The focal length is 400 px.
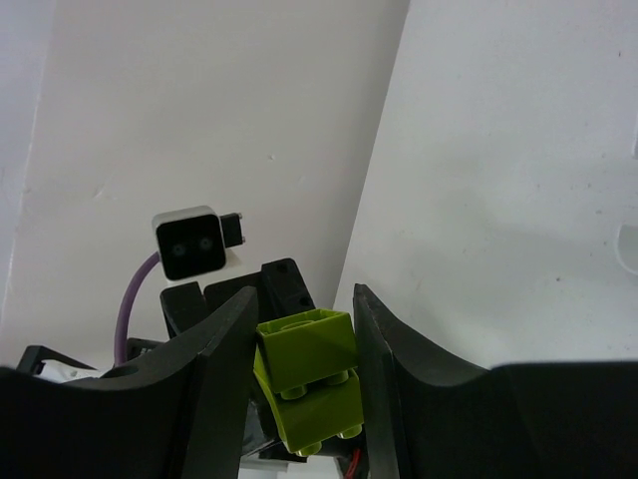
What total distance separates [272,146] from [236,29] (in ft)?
0.667

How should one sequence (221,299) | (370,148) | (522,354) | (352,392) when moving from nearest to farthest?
(352,392) → (221,299) → (522,354) → (370,148)

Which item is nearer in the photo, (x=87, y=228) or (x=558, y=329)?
(x=558, y=329)

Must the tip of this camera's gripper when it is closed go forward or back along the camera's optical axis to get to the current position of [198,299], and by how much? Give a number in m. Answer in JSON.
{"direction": "forward", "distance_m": 0.080}

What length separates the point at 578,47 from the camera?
0.278 m

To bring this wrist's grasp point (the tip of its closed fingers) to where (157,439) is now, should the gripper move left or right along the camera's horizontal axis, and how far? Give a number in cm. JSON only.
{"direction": "left", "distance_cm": 1.9}

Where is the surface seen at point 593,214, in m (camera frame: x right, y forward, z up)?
(0.168, 0.239, 0.017)

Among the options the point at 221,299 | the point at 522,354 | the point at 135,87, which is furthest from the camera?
the point at 135,87

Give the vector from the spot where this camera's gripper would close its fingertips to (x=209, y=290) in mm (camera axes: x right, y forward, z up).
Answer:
(-65, 101, -12)

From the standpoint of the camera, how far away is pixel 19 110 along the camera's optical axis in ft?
2.016

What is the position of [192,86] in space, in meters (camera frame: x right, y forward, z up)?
(-0.219, 0.672, 0.267)

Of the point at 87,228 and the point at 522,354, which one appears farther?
the point at 87,228

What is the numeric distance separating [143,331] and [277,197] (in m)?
0.348

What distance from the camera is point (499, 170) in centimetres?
33.6

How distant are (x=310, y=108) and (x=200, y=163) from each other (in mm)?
221

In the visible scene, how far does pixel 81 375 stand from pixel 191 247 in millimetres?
255

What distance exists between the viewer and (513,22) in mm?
359

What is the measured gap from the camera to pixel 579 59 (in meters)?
0.275

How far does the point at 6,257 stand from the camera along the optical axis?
65.2cm

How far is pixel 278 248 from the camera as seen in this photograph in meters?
0.757

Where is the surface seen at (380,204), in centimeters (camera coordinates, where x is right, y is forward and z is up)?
(9.0, 59.6, 5.8)

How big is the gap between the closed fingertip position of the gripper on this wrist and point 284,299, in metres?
0.086

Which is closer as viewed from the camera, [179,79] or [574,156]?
[574,156]

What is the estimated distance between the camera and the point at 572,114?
0.891ft

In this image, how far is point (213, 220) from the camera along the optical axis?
0.831 feet

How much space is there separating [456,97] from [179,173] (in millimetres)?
476

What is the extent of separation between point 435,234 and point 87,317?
0.629 metres
